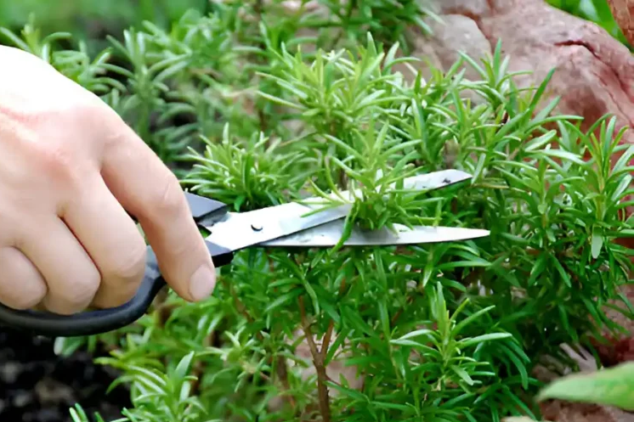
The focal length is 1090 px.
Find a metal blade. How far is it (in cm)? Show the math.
Position in the image: (300, 214)
Edges: (208, 238), (469, 175)
Size in the image = sqrt((469 - 208)**2 + (238 - 175)**2) = 268 px
True size ~ 11.2 cm
Depth = focal length * true size / size in the image = 1090 * 11.2 / 268 = 45.6 cm
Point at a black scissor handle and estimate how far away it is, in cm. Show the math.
Position in the image: (100, 316)
Edges: (4, 323), (223, 248)
Size in the image = sqrt((223 - 4)**2 + (323 - 248)**2) = 231 px
True size ~ 9.2 cm
Depth = focal length * true size / size in the image = 1090 * 9.2 / 231 = 43.4 cm
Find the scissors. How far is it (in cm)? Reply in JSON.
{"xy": [234, 239], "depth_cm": 45.0}
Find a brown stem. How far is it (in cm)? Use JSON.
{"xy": [318, 364], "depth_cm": 47.6}
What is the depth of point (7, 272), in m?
0.396
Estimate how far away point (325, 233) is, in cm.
44.4
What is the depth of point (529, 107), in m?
0.469
